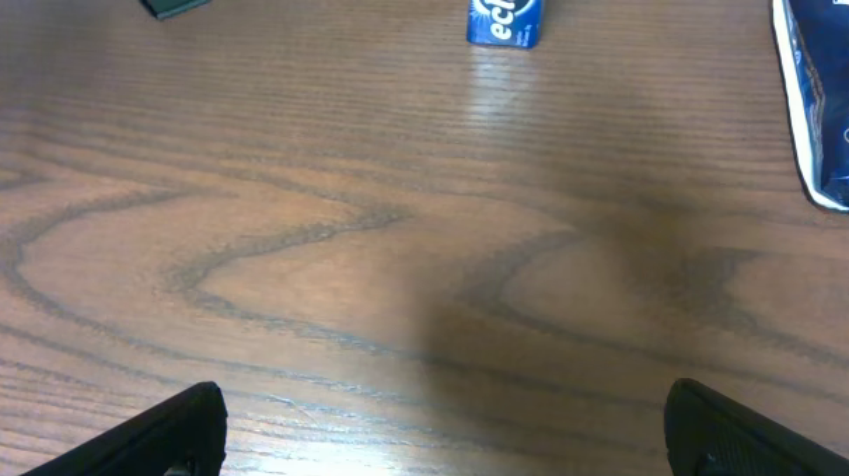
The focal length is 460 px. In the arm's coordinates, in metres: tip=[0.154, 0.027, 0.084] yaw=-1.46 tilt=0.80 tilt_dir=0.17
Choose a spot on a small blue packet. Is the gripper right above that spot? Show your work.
Small blue packet: pixel (491, 28)
Where the gripper would land: (453, 421)
Gap right in the picture ≈ 0.020 m
Gap up in the picture ≈ 0.192 m
Picture right, in the arm's axes = (cos(yaw), sin(yaw)) = (cos(-1.46), sin(-1.46)) = (0.111, -0.994)
Picture up, in the arm's axes = (-sin(yaw), cos(yaw)) = (0.994, 0.111)
Move = gap right * picture right + gap up * picture up = 0.020 * (0.111, -0.994) + 0.192 * (0.994, 0.111) = (0.193, 0.001) m
Goal = tip + move = (0.154, 0.027) + (0.193, 0.001) = (0.347, 0.028) m
Length of the move = sqrt(0.193^2 + 0.001^2) = 0.193 m
Lined up (within 0.02 m)? 0.193 >= 0.02, so no
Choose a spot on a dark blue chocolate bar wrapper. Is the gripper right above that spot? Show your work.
Dark blue chocolate bar wrapper: pixel (830, 55)
Where the gripper would land: (453, 421)
Gap right in the picture ≈ 0.178 m
Gap up in the picture ≈ 0.162 m
Picture right, in the arm's axes = (cos(yaw), sin(yaw)) = (cos(-1.46), sin(-1.46)) = (0.111, -0.994)
Picture up, in the arm's axes = (-sin(yaw), cos(yaw)) = (0.994, 0.111)
Move = gap right * picture right + gap up * picture up = 0.178 * (0.111, -0.994) + 0.162 * (0.994, 0.111) = (0.181, -0.159) m
Goal = tip + move = (0.154, 0.027) + (0.181, -0.159) = (0.335, -0.132) m
Length of the move = sqrt(0.181^2 + (-0.159)^2) = 0.241 m
Lined up (within 0.02 m)? 0.241 >= 0.02, so no
